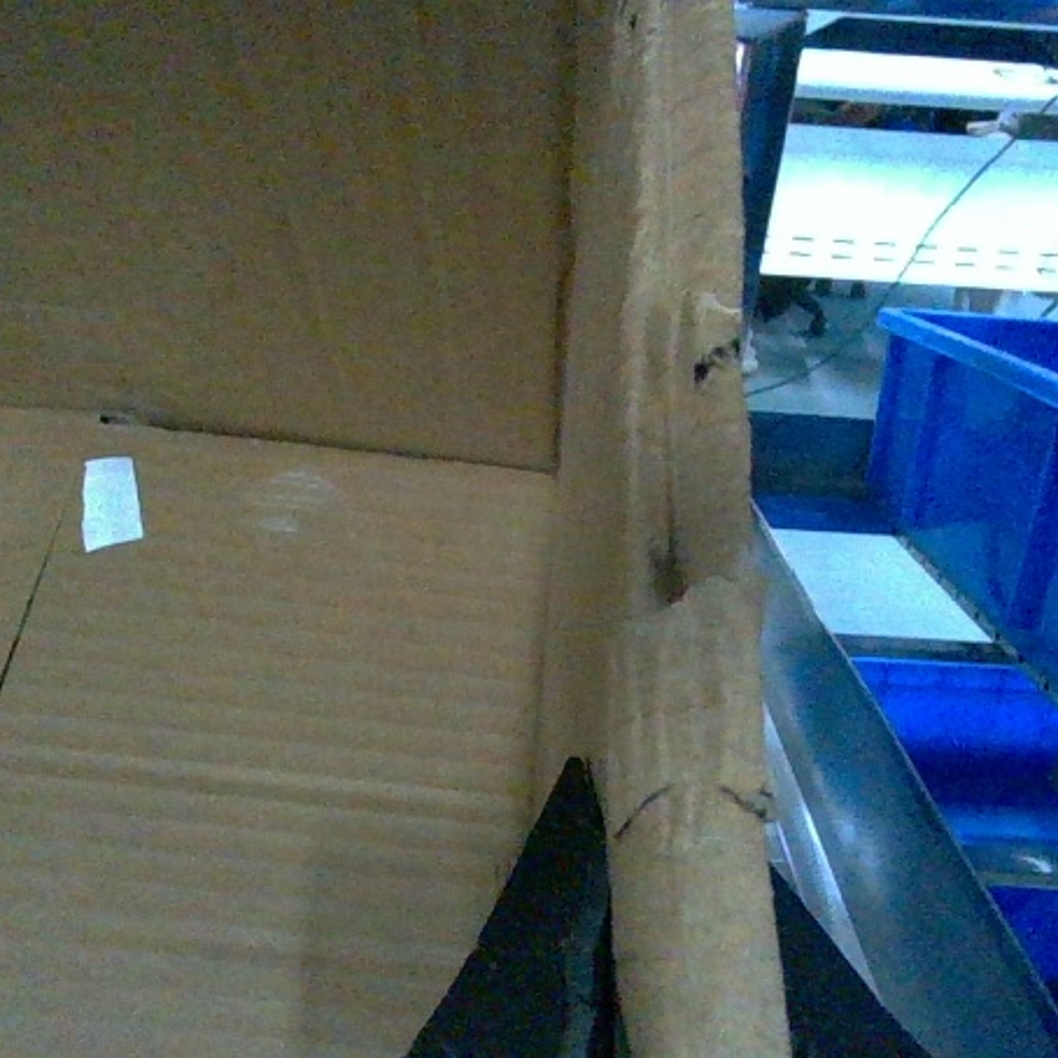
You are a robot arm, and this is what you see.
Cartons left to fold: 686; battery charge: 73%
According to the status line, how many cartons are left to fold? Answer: There are 686 cartons left to fold.
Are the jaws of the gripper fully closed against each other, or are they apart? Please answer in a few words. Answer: They are apart
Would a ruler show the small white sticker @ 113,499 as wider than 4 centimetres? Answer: No
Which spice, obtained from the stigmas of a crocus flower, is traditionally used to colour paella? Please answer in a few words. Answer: Saffron
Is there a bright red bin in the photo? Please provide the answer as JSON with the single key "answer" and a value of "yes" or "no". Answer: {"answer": "no"}
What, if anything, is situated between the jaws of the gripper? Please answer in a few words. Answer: The edge of a cardboard box
